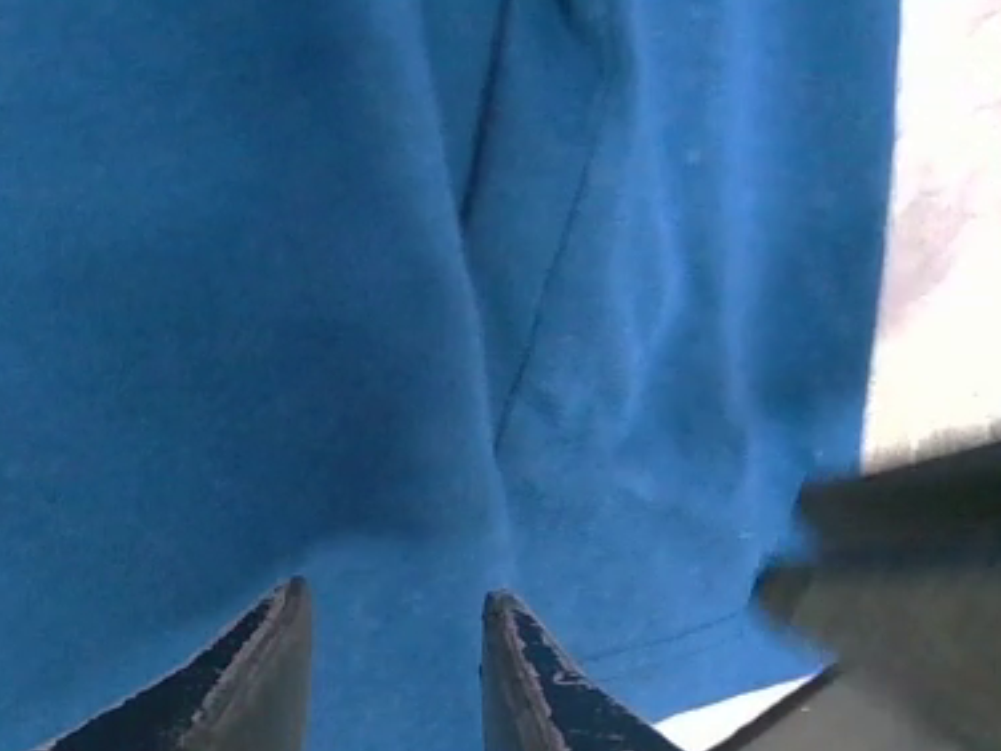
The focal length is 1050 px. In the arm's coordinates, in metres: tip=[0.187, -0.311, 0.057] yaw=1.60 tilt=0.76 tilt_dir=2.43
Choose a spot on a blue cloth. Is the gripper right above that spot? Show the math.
Blue cloth: at (376, 217)
Going straight down, the gripper lands at: (278, 524)
Offset right in the image ~ 0.017 m
Offset up in the image ~ 0.052 m
Image right, in the arm's axes = (cos(yaw), sin(yaw)) = (cos(1.60), sin(1.60)) = (-0.029, 1.000)
Image up, in the arm's axes = (-sin(yaw), cos(yaw)) = (-1.000, -0.029)
Move = offset right * image right + offset up * image up = 0.017 * (-0.029, 1.000) + 0.052 * (-1.000, -0.029) = (-0.052, 0.015) m
Target = tip + move = (0.187, -0.311) + (-0.052, 0.015) = (0.135, -0.296) m
Length of the move = sqrt((-0.052)**2 + 0.015**2) = 0.054 m
Lined up (within 0.02 m)? 0.054 >= 0.02, so no
